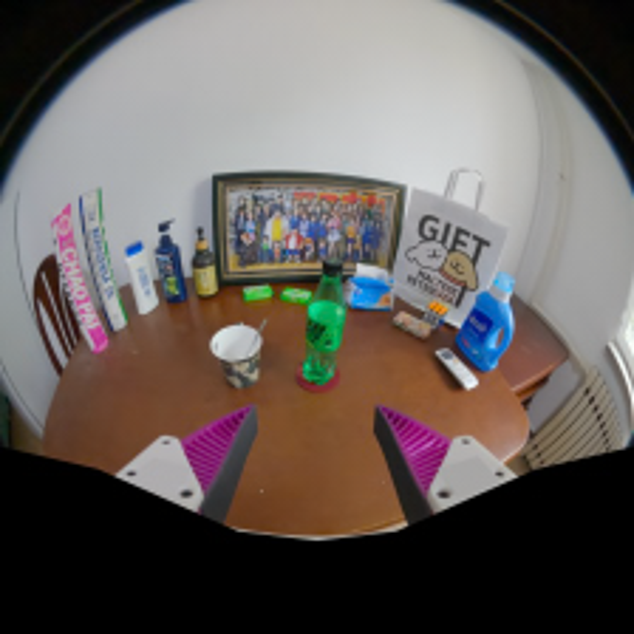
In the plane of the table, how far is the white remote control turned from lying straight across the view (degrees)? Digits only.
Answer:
73
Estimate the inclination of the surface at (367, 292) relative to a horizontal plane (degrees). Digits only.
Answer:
76
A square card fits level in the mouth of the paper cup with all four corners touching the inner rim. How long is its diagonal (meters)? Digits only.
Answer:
0.087
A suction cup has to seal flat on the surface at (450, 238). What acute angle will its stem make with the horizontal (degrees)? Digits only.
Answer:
2
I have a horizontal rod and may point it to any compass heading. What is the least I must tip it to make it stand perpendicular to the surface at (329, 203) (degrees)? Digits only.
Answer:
14
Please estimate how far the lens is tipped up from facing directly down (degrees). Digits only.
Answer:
54
